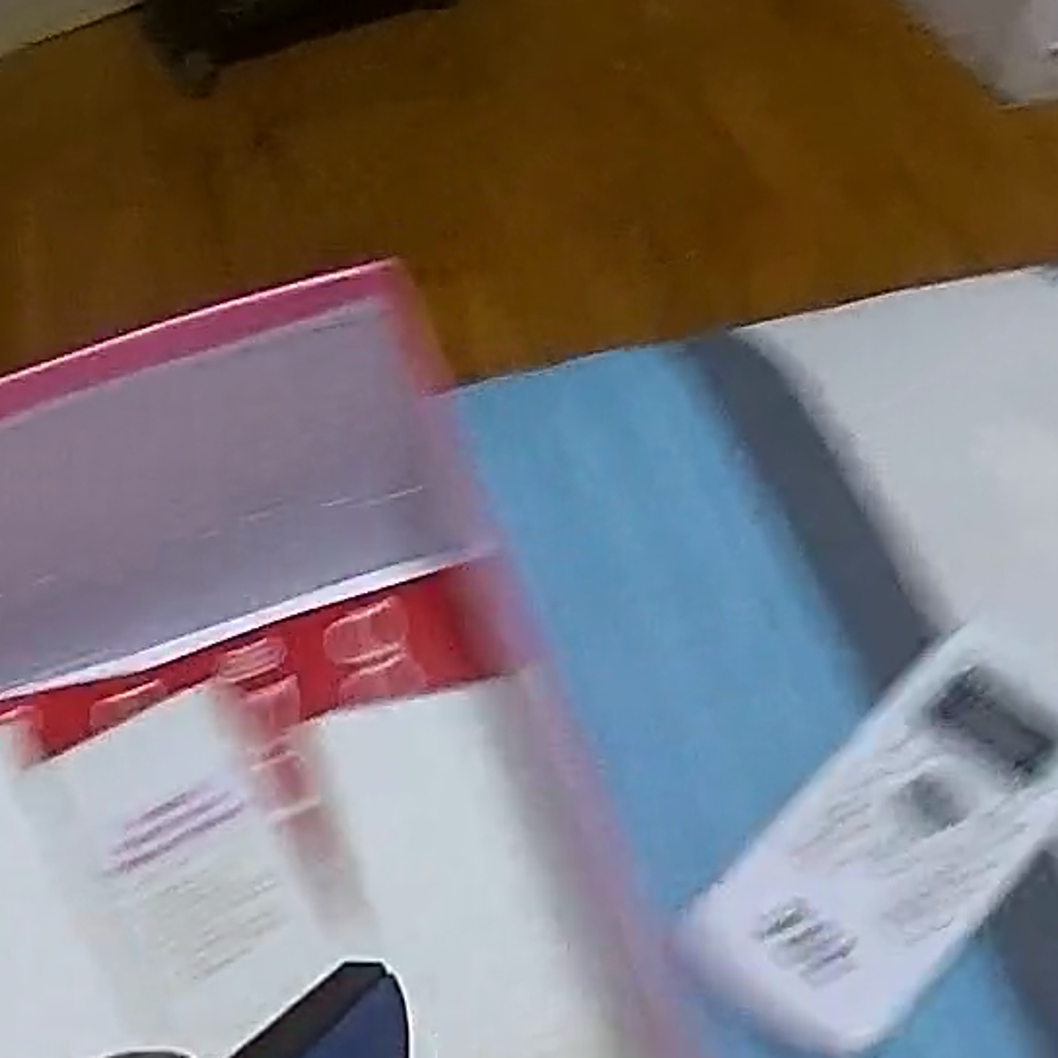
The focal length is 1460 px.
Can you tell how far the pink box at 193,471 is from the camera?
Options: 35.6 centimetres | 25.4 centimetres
35.6 centimetres
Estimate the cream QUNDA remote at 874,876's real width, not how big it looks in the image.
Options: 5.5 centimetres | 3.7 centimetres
5.5 centimetres
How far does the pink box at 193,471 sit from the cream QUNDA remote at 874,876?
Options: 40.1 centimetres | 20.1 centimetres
20.1 centimetres
